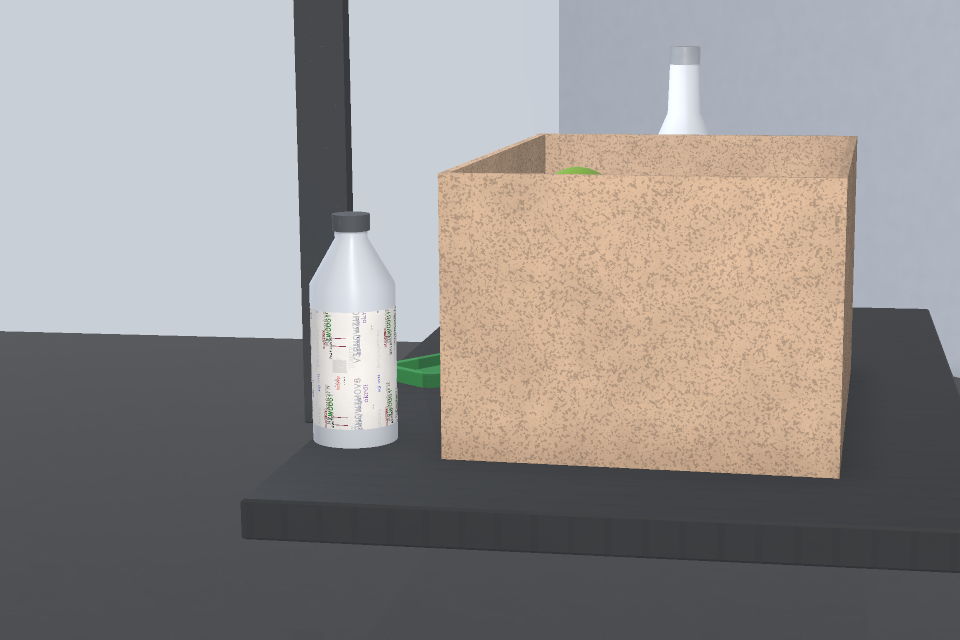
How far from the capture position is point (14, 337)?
6.443 m

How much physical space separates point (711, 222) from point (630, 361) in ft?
0.394

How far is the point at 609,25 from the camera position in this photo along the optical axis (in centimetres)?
684.1

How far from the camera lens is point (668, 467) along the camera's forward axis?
4.340 feet

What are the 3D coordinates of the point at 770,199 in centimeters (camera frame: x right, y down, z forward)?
(20.9, -8.7, 127.1)

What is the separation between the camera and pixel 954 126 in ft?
18.098

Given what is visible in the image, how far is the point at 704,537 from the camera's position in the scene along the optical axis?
1.200m

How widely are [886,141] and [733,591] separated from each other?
255.3cm

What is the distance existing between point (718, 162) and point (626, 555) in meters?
0.563

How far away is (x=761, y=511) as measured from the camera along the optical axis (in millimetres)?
1214

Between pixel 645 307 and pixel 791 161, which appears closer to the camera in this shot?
pixel 645 307

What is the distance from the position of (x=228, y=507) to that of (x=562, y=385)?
301.8 centimetres

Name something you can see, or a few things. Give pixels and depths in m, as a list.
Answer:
- bottle (353, 341): 1.381 m

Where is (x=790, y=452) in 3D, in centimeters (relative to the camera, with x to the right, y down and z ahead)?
(22.8, 9.7, 130.0)

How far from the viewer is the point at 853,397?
155.7cm

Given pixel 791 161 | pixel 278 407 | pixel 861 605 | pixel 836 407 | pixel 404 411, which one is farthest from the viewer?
pixel 278 407

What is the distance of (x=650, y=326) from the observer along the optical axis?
4.288ft

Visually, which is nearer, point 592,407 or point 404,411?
point 592,407
